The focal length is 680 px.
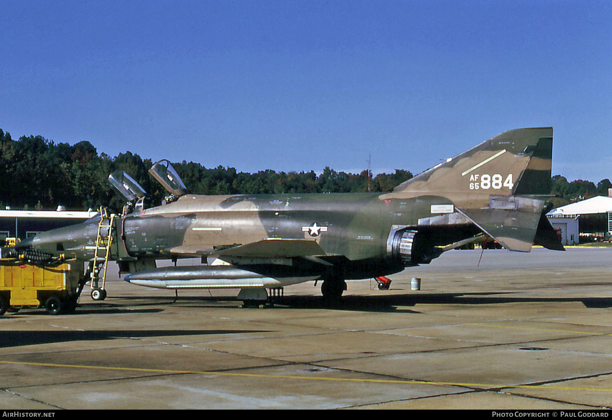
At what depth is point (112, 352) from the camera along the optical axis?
10688mm

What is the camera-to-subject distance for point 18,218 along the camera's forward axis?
51.2 metres

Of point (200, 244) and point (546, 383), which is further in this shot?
point (200, 244)

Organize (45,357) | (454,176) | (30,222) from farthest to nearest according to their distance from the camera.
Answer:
(30,222) → (454,176) → (45,357)

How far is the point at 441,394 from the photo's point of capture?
7.48m

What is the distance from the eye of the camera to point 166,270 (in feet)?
59.8

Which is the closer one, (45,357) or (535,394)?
(535,394)

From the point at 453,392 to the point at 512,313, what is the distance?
9.41 metres

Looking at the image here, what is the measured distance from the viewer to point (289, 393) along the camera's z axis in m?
7.64

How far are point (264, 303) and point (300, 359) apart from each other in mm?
8446

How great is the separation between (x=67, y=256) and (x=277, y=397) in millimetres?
14892

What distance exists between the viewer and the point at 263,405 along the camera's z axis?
23.1 ft

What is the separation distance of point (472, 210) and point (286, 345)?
8.01 metres

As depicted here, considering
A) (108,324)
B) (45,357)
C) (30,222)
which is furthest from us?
(30,222)

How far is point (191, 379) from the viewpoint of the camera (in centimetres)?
845

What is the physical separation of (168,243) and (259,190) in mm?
42731

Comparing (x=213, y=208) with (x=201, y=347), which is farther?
(x=213, y=208)

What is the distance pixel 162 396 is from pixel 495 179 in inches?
490

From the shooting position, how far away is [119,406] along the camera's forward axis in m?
6.95

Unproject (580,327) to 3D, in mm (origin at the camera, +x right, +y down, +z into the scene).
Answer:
(5448, 2334, 13562)

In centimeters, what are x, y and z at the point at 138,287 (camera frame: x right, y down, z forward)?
(-674, 311, 2752)

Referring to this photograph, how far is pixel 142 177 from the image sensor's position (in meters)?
57.8

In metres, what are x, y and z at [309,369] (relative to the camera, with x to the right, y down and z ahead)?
(0.05, 2.14, 9.22)
